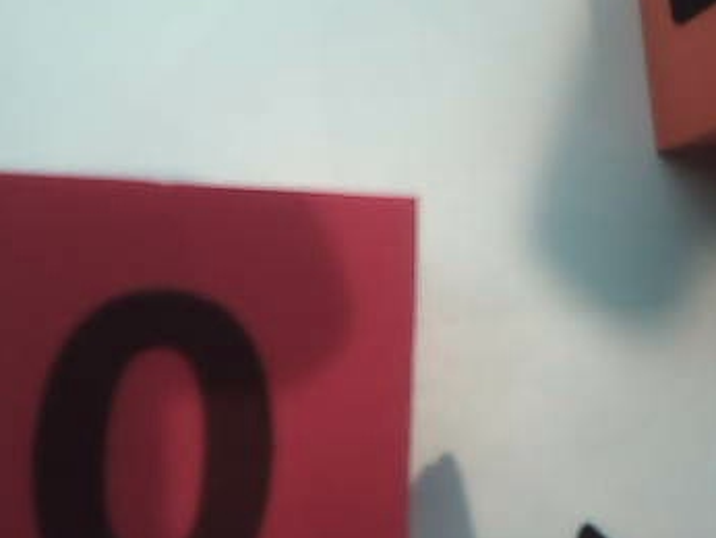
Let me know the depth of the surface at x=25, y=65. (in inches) 5.6in.
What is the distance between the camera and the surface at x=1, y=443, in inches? 3.4in.
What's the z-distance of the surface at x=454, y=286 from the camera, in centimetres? 14.7cm.
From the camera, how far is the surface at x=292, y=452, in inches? 3.6in.
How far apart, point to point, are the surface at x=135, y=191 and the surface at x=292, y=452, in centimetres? 2.9cm.
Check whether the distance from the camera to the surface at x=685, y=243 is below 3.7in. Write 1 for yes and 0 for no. 0
